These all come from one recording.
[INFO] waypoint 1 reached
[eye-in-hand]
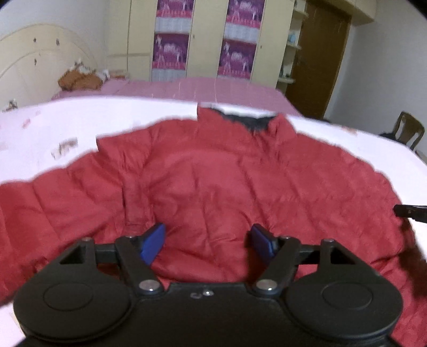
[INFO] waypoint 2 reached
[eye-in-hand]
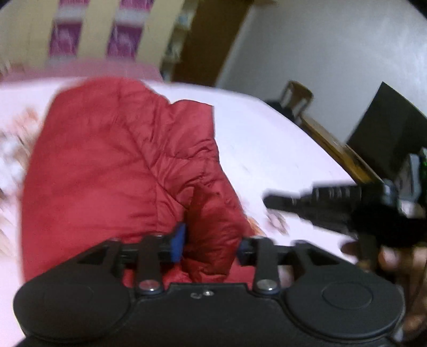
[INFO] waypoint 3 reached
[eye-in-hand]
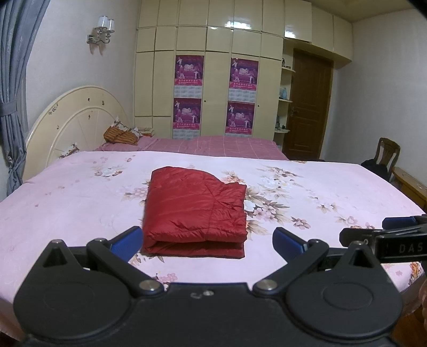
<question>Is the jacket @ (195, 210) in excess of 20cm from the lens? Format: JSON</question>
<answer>{"result": true}</answer>
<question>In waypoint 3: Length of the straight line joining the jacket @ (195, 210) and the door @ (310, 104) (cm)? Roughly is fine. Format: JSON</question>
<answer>{"result_cm": 311}</answer>
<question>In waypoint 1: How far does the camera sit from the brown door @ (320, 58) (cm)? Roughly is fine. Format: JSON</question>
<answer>{"result_cm": 198}</answer>
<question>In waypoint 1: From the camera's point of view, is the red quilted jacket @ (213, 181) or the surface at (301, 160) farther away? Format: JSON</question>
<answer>{"result": "surface at (301, 160)"}</answer>
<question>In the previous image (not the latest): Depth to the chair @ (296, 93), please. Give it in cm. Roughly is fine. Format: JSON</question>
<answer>{"result_cm": 185}</answer>
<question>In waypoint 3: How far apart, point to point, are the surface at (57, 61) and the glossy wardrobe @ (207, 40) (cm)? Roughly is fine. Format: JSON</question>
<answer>{"result_cm": 179}</answer>
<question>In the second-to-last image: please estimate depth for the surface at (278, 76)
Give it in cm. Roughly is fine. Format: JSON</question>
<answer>{"result_cm": 205}</answer>
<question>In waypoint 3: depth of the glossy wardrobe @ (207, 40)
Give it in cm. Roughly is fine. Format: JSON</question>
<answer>{"result_cm": 201}</answer>
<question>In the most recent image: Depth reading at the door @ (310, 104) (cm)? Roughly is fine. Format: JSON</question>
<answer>{"result_cm": 270}</answer>
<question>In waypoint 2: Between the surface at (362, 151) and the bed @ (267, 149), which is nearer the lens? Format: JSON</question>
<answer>{"result": "bed @ (267, 149)"}</answer>
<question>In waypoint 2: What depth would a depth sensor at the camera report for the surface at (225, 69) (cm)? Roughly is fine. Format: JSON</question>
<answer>{"result_cm": 279}</answer>
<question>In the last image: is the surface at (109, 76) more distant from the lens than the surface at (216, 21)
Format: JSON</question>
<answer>{"result": false}</answer>
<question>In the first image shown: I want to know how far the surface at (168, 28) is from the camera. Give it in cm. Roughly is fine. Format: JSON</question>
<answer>{"result_cm": 150}</answer>
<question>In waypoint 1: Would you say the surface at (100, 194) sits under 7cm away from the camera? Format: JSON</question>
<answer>{"result": false}</answer>
